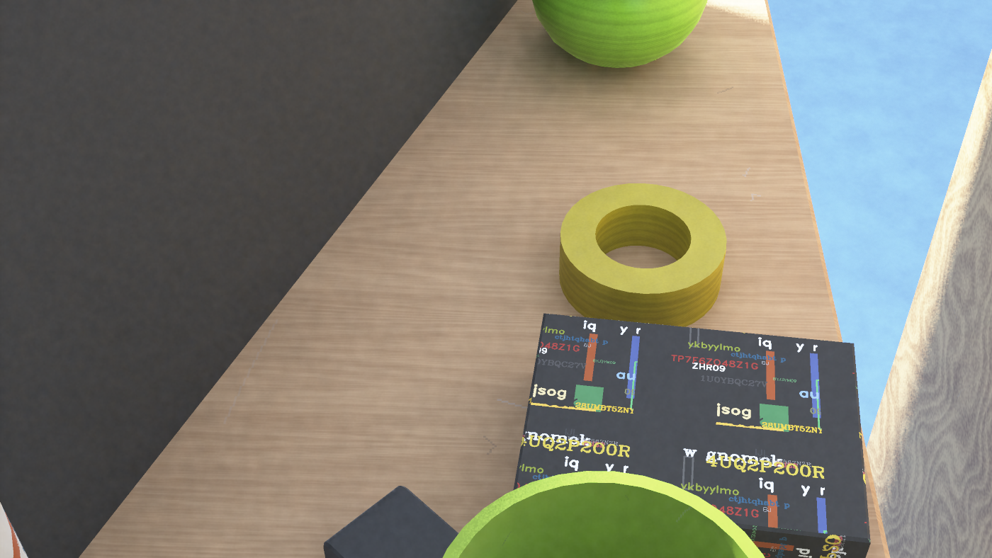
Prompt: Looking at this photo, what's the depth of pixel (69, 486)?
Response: 32.9cm

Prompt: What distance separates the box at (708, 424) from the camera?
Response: 33.6cm

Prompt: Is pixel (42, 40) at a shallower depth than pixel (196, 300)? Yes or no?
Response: yes

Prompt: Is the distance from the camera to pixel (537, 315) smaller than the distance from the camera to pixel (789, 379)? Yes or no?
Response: no

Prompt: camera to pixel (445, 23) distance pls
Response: 48.2cm

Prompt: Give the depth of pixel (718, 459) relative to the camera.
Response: 32.8cm

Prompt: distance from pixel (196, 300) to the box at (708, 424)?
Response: 15.5cm

